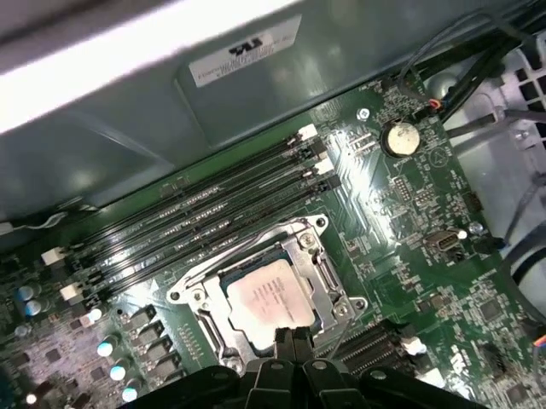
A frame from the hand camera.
1. What distance is point x=190, y=358 from the camera at?
[A] 29.8 inches
[B] 58.5 inches
[C] 7.8 inches
[D] 15.2 inches
C
2. What's the as-the-crow-flies distance from the cpu located at x=269, y=296 to the round coin battery located at x=400, y=139?
[A] 4.8 inches
[B] 2.9 inches
[C] 7.9 inches
A
3. How far off is the cpu located at x=269, y=296 from whoever took this picture?
[A] 4.3 inches
[B] 2.4 inches
[C] 7.6 inches
[D] 1.4 inches
C
4. How much distance separates the camera from the round coin battery located at x=400, y=139?
[A] 4.6 inches
[B] 7.9 inches
B
5. What distance is there between point x=267, y=369 and point x=381, y=342?
[A] 10.7 inches
[B] 5.0 inches
B
